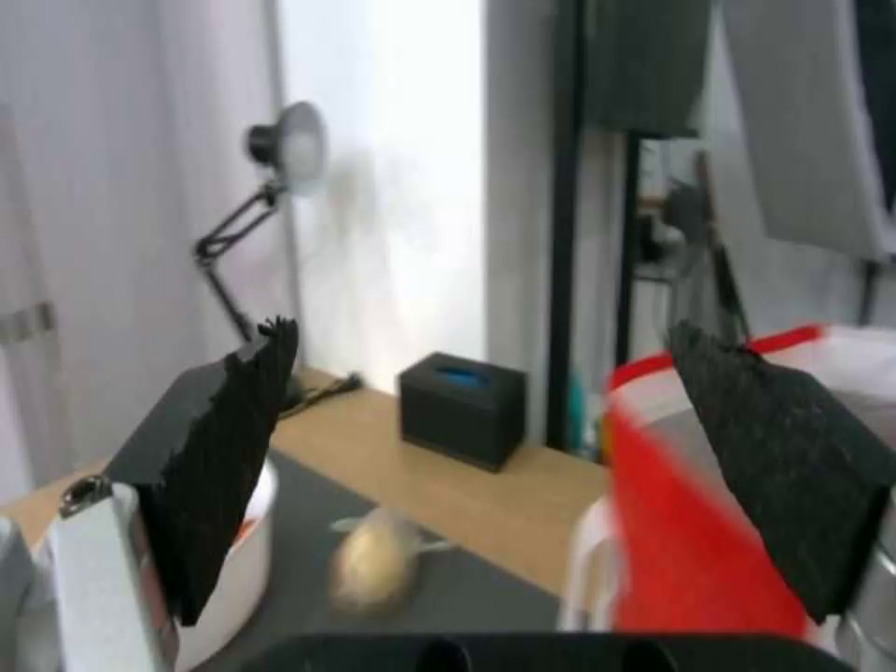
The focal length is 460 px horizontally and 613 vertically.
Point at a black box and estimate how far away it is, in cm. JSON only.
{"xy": [462, 407], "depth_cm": 74.2}
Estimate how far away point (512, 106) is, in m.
0.820
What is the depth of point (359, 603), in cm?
51.0
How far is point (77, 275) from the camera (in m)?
1.024
